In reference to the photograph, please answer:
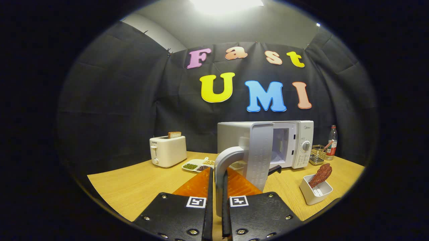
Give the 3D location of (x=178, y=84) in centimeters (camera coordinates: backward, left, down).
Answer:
(-94.4, 38.2, -44.2)

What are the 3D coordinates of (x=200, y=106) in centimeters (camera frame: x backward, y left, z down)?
(-88.3, 15.0, -17.6)

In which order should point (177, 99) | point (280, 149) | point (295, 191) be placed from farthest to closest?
point (177, 99)
point (280, 149)
point (295, 191)

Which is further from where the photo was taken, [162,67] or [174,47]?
[174,47]

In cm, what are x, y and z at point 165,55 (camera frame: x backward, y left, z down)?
(-99.2, 66.9, -100.6)

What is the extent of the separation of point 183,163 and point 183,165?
0.258ft

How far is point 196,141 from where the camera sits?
0.876 metres

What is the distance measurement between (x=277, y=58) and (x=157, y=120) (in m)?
1.384

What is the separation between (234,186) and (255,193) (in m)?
0.023

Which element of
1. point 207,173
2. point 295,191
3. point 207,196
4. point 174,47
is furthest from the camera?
point 174,47

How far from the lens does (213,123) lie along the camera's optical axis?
85.2 centimetres

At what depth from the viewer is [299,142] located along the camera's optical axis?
1.084ft

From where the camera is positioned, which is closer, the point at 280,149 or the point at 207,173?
the point at 207,173

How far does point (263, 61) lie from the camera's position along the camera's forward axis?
818 millimetres

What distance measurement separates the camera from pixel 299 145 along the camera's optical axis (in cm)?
33.1

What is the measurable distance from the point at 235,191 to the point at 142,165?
57.8 centimetres

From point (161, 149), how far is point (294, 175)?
0.592m

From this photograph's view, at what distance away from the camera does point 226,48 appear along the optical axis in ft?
3.016

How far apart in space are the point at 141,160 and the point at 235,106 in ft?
3.088

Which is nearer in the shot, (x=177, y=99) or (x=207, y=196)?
(x=207, y=196)

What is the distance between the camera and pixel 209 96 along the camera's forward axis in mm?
874

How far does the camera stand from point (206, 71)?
91.5 cm

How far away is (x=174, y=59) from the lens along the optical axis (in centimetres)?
101.7
